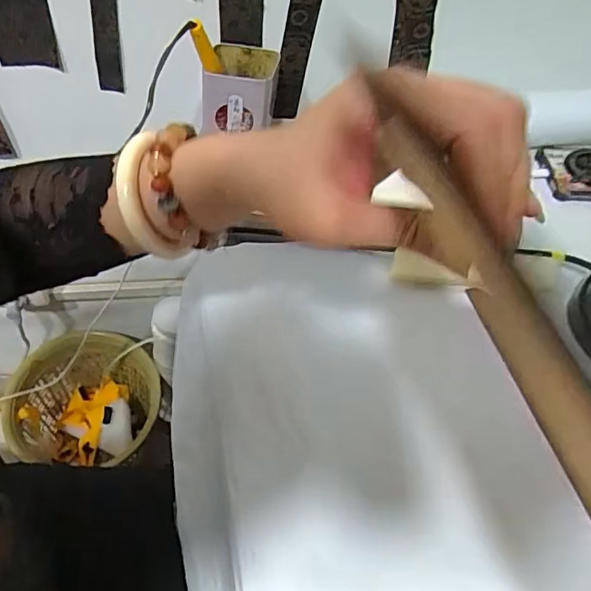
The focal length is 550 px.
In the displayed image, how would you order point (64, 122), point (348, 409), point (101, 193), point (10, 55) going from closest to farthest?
point (101, 193)
point (348, 409)
point (10, 55)
point (64, 122)

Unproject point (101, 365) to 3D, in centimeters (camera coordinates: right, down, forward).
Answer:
(-38.4, 13.5, 103.4)

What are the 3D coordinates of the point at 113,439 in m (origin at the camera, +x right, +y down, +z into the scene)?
(-0.337, 0.259, 0.977)

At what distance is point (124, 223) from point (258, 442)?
0.216m

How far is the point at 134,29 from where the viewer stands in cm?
53.2

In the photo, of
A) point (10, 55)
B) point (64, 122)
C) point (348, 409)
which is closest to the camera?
point (348, 409)

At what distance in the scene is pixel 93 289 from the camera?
34.17 inches

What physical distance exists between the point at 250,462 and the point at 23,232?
240mm

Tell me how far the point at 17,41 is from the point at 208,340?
1.194ft

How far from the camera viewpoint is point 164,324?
2.717 ft

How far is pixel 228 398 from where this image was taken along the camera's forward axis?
1.536 feet

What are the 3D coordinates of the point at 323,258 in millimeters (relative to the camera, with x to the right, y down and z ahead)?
(23, -38, 553)

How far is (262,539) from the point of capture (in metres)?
0.409

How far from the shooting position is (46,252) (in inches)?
13.14

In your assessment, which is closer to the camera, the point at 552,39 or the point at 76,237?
the point at 76,237

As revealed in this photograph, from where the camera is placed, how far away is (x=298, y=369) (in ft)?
1.559

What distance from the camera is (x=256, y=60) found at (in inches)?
22.27

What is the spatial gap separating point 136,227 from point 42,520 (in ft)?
1.326

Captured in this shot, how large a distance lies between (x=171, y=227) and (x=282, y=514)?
0.775 ft

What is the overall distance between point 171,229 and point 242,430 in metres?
0.207

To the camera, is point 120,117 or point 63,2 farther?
point 120,117

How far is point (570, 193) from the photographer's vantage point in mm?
641
